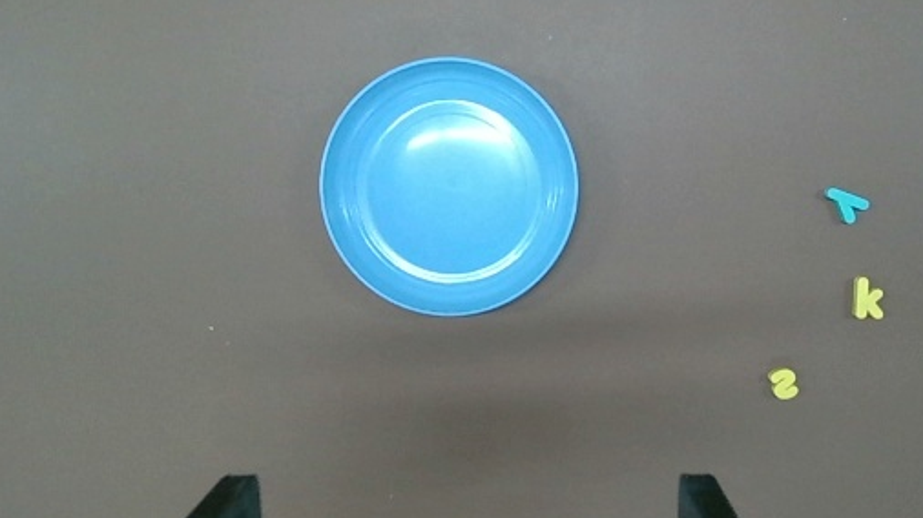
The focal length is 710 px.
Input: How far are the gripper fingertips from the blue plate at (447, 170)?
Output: 41.0 centimetres.
